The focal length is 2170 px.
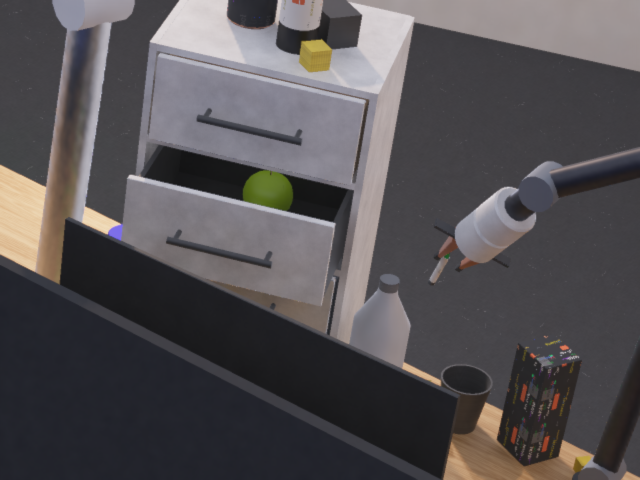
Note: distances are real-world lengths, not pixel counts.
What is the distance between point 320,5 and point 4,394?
0.73m

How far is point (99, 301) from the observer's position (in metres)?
2.96

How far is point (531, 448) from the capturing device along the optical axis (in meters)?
3.42

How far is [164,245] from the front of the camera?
3177 millimetres

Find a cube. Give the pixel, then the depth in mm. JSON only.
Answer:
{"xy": [315, 56], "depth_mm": 3125}

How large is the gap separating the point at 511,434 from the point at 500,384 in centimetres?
133.3

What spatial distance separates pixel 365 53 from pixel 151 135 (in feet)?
1.11

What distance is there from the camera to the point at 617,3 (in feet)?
20.22

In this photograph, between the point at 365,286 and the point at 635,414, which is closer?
the point at 635,414

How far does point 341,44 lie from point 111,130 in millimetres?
2373

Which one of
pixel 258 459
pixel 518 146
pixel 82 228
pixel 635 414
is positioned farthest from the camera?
pixel 518 146

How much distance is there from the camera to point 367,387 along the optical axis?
2.77m

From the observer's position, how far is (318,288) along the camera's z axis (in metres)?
3.15

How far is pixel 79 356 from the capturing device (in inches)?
111.38

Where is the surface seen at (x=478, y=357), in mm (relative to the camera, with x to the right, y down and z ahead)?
(355, 264, 4860)

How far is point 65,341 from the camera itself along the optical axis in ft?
9.30

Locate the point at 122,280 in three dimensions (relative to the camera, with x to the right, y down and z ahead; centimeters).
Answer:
(-26.6, 5.5, 291.7)

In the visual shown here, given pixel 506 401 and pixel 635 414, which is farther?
pixel 506 401

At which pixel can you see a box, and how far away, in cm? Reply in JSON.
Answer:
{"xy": [538, 399], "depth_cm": 337.1}
